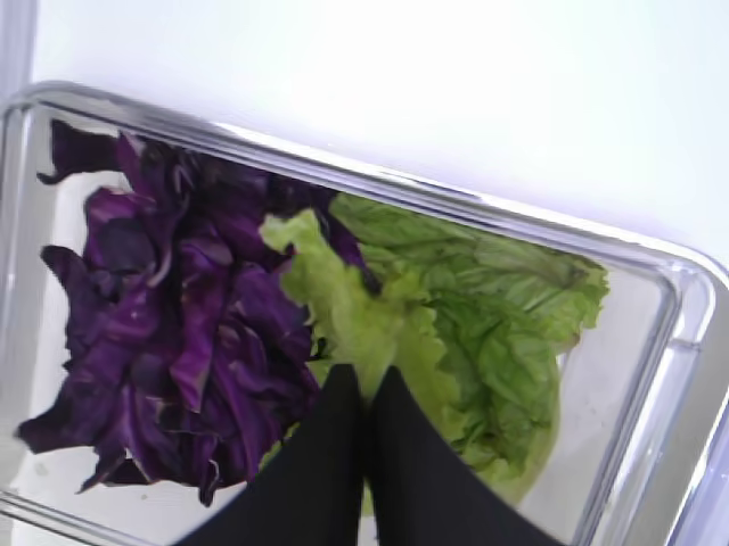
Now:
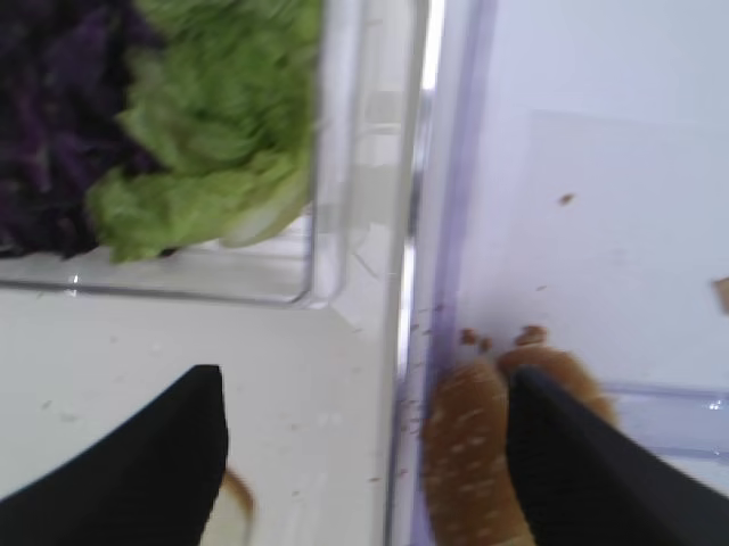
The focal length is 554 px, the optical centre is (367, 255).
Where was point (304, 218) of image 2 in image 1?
hidden
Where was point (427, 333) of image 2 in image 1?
out of view
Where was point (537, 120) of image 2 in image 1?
out of view
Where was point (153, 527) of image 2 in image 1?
on the gripper
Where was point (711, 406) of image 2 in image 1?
out of view
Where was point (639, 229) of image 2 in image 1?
out of view
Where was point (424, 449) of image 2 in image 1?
out of view
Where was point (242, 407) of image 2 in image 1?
out of view
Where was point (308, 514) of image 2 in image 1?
out of view
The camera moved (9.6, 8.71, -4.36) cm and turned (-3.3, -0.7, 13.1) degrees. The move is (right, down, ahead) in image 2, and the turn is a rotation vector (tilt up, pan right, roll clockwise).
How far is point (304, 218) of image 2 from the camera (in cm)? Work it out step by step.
In image 1: hidden, so can't triangulate
Depth: about 25.9 cm
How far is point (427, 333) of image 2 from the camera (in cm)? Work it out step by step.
In image 1: out of view, so can't triangulate
Depth: about 27.0 cm
